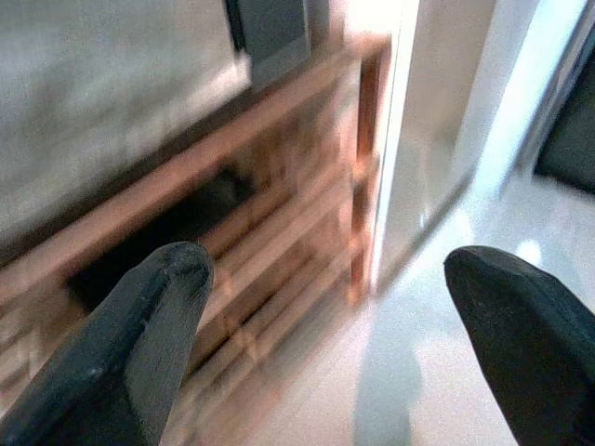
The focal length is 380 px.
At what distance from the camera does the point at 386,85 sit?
50.7cm

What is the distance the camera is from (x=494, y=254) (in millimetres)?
86

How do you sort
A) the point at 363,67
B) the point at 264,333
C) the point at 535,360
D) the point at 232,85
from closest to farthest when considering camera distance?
1. the point at 535,360
2. the point at 232,85
3. the point at 363,67
4. the point at 264,333

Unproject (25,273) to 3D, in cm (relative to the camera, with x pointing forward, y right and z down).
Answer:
(27.8, -20.2, 3.7)

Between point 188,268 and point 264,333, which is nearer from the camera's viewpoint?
point 188,268

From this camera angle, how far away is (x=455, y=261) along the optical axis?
9.7cm

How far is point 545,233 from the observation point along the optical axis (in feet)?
3.061

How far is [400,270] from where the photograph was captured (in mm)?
911

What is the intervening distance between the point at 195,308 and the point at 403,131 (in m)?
0.533

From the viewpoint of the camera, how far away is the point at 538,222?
0.952m

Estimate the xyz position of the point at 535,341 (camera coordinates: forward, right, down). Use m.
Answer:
(0.067, 0.042, 0.021)

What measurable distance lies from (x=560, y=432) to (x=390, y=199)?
0.652 meters

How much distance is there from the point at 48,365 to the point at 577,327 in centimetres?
8.4

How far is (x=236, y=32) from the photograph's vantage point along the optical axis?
11.83 inches

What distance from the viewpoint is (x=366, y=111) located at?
54.4 cm

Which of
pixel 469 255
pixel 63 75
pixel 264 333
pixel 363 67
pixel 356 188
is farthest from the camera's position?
pixel 264 333

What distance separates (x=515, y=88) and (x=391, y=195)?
517 mm

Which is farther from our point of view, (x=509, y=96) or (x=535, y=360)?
(x=509, y=96)

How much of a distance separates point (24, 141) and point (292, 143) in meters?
0.367

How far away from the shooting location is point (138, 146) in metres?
0.289

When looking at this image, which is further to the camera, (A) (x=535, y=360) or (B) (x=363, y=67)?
(B) (x=363, y=67)

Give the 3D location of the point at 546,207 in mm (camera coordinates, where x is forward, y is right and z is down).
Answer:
(976, 634, -40)

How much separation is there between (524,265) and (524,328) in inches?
0.55
